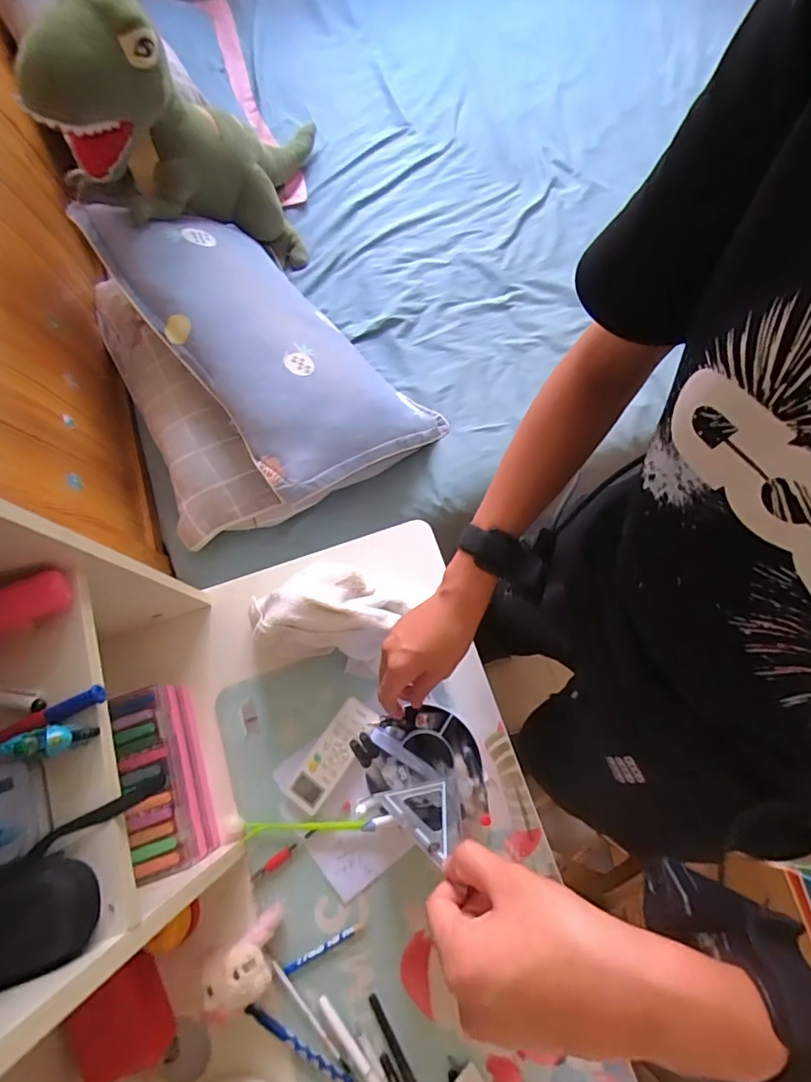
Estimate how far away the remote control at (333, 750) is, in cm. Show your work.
Edges: (366, 705), (296, 805)
Physical span across the line of sight ~ 14.2 cm
Apparent span = sqrt((366 - 296)**2 + (805 - 705)**2) = 122 px
Focal length ~ 510 px
Distance = focal length * physical span / apparent span = 510 * 14.2 / 122 = 59.4 cm
